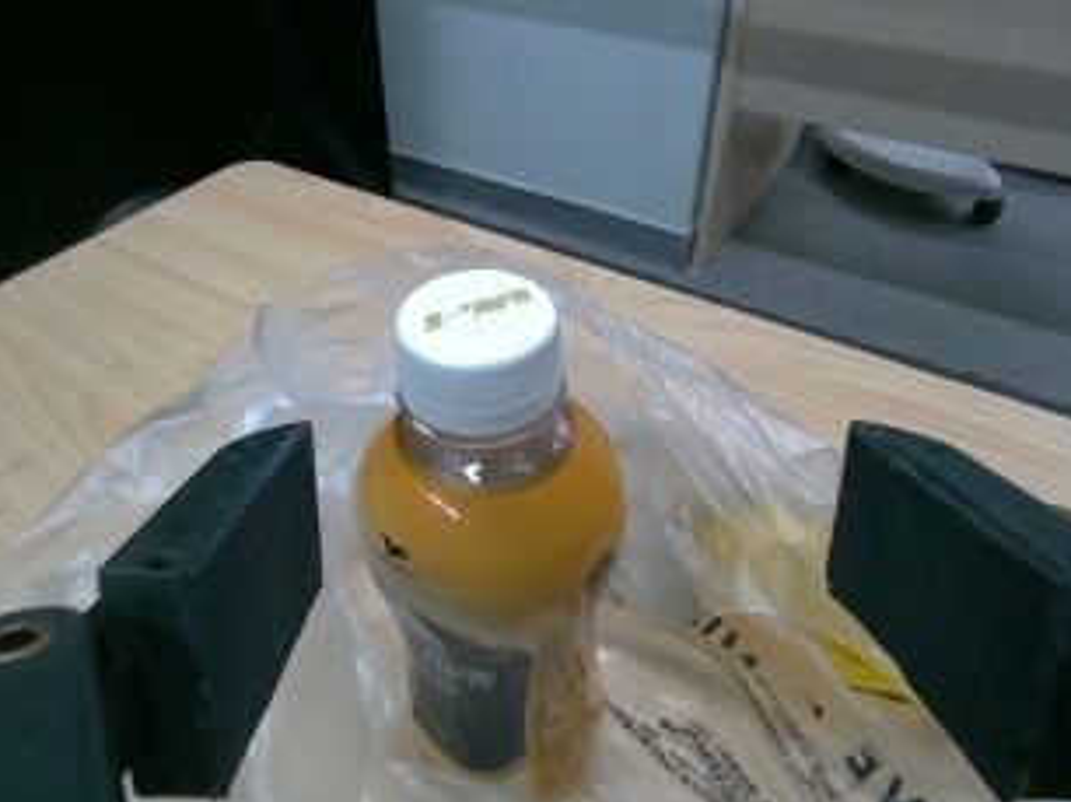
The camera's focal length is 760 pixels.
Determine whether the white cap is wider than 1.3 centimeters.
Options: Yes | No
Yes
What width must the gripper clear to close on the bottle?
Options: 3 centimeters | 5 centimeters
5 centimeters
What depth does the camera see the bottle at?
Options: 31 centimeters | 68 centimeters | 14 centimeters
14 centimeters
Give me the range from the camera to the white cap.
Options: 5 centimeters | 13 centimeters | 3 centimeters | 8 centimeters
13 centimeters
